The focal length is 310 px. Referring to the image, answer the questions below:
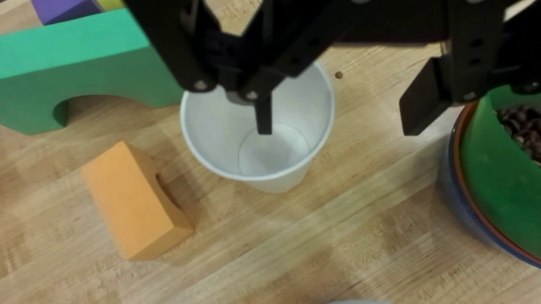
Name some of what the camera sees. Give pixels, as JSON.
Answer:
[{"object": "desk", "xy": [236, 270]}, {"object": "cup", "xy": [271, 156]}]

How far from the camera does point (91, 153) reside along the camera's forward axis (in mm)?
307
